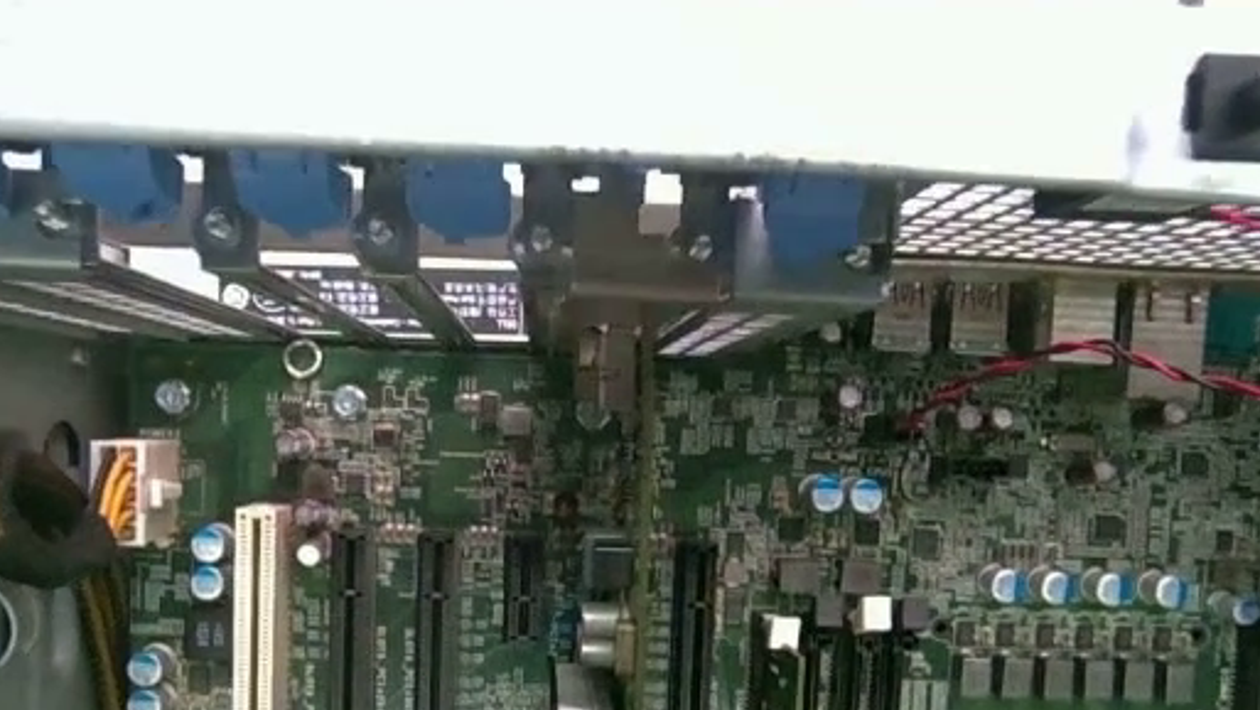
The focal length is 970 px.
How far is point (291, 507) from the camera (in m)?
0.23
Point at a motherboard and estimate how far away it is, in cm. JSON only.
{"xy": [922, 637], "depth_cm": 23.8}
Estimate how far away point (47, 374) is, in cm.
20.5
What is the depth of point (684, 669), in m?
0.23
